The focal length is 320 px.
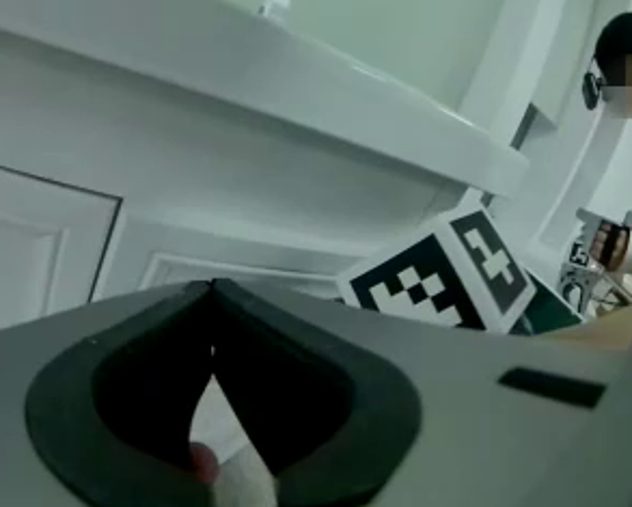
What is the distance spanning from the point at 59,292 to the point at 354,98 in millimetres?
266

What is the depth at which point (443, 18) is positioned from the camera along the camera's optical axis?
918 millimetres

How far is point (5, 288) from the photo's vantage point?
19.8cm

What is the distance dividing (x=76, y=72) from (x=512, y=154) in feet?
1.21

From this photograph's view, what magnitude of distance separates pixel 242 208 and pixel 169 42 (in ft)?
0.46

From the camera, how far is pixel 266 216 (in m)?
0.25

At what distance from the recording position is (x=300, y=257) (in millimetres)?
293

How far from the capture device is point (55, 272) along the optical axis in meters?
0.21

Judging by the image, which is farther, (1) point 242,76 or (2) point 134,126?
(2) point 134,126

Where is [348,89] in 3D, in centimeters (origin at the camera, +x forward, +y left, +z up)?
(17.2, -2.2, 8.9)

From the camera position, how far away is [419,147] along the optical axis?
23.0cm

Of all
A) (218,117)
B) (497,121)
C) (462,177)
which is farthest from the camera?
(497,121)

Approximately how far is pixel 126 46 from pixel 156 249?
15.3 cm

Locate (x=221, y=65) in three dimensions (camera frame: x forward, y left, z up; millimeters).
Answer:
(129, 41, 86)

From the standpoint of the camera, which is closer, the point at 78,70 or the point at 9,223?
the point at 78,70

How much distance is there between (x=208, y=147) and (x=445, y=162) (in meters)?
0.18

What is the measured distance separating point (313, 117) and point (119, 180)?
0.13 m

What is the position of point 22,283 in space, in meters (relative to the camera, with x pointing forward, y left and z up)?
(0.202, 0.224, -0.044)

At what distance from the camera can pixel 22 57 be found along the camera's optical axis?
0.10 metres

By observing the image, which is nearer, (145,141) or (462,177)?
(145,141)

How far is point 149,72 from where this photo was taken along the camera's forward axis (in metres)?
0.12

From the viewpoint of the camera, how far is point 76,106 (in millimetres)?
135

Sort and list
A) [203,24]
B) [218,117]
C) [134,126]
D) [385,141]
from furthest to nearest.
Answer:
[385,141]
[218,117]
[134,126]
[203,24]
